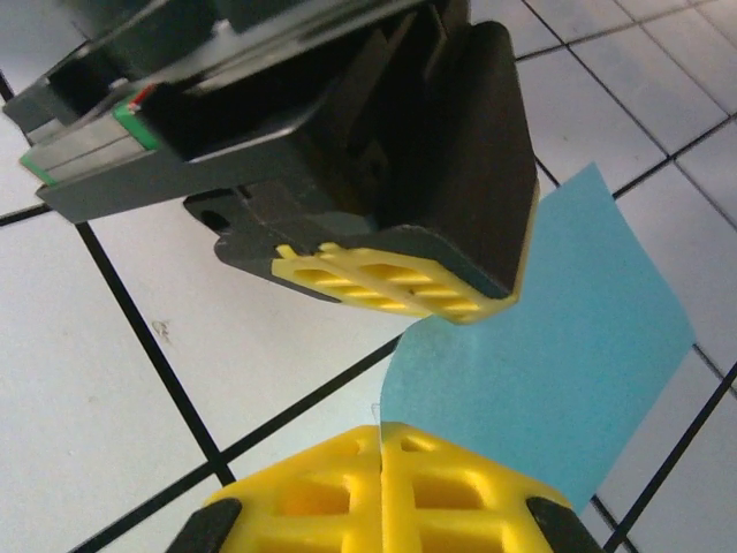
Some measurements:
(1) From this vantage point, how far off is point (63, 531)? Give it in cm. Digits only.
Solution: 11.4
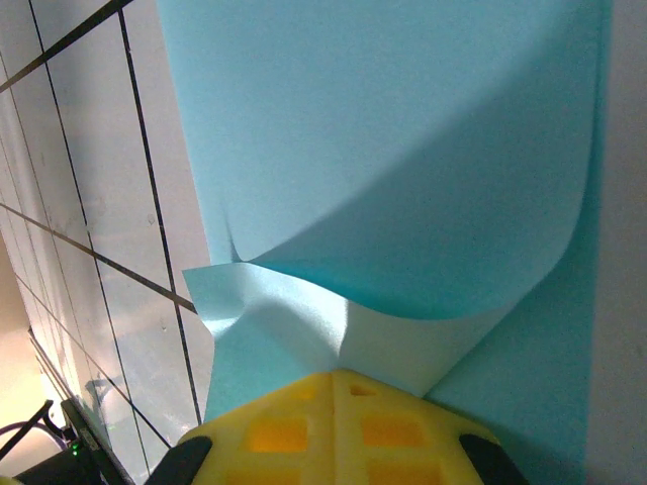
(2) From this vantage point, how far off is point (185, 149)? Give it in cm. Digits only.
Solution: 11.7
